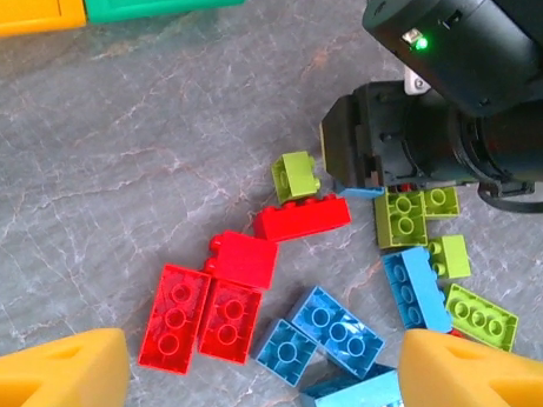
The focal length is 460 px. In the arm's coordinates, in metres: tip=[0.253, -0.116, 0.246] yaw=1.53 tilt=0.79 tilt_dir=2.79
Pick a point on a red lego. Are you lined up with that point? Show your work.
Red lego: pixel (166, 348)
Spot straight below the gripper: (168, 327)
Error right in the picture ≈ 0.000 m
Error up in the picture ≈ -0.013 m
Picture right, in the arm's axes = (cos(yaw), sin(yaw)) = (cos(1.53), sin(1.53)) = (0.041, 0.999)
Picture up, in the arm's axes = (-sin(yaw), cos(yaw)) = (-0.999, 0.041)
Move = error right × picture right + error up × picture up = 0.000 × (0.041, 0.999) + (-0.013) × (-0.999, 0.041) = (0.013, -0.001) m
Target = tip + move = (0.253, -0.116) + (0.013, -0.001) = (0.266, -0.117) m
Distance to move = √(0.013² + (-0.001)²) = 0.013 m
Lined up (within 0.02 m)? 0.013 < 0.02, so yes
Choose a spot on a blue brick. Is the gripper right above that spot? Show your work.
Blue brick: pixel (318, 315)
Spot straight below the gripper: (168, 327)
Error right in the picture ≈ 0.104 m
Error up in the picture ≈ 0.006 m
Picture right, in the arm's axes = (cos(yaw), sin(yaw)) = (cos(1.53), sin(1.53)) = (0.041, 0.999)
Picture up, in the arm's axes = (-sin(yaw), cos(yaw)) = (-0.999, 0.041)
Move = error right × picture right + error up × picture up = 0.104 × (0.041, 0.999) + 0.006 × (-0.999, 0.041) = (-0.002, 0.104) m
Target = tip + move = (0.253, -0.116) + (-0.002, 0.104) = (0.251, -0.012) m
Distance to move = √((-0.002)² + 0.104²) = 0.104 m
Lined up (within 0.02 m)? 0.104 ≥ 0.02, so no
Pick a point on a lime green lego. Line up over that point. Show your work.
Lime green lego: pixel (449, 259)
Spot straight below the gripper: (168, 327)
Error right in the picture ≈ 0.203 m
Error up in the picture ≈ 0.045 m
Picture right, in the arm's axes = (cos(yaw), sin(yaw)) = (cos(1.53), sin(1.53)) = (0.041, 0.999)
Picture up, in the arm's axes = (-sin(yaw), cos(yaw)) = (-0.999, 0.041)
Move = error right × picture right + error up × picture up = 0.203 × (0.041, 0.999) + 0.045 × (-0.999, 0.041) = (-0.037, 0.205) m
Target = tip + move = (0.253, -0.116) + (-0.037, 0.205) = (0.216, 0.089) m
Distance to move = √((-0.037)² + 0.205²) = 0.208 m
Lined up before moving (within 0.02 m)? 0.208 ≥ 0.02, so no
